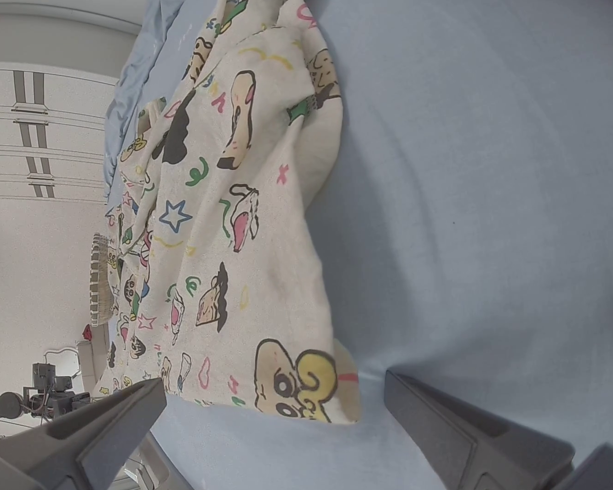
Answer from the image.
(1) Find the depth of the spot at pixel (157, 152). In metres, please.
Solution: 0.211
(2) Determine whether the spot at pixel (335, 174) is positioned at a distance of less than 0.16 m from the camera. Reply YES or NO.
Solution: YES.
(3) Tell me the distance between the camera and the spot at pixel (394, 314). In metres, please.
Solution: 0.079
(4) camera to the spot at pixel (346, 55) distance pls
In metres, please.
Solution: 0.097
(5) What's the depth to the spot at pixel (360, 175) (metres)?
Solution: 0.091
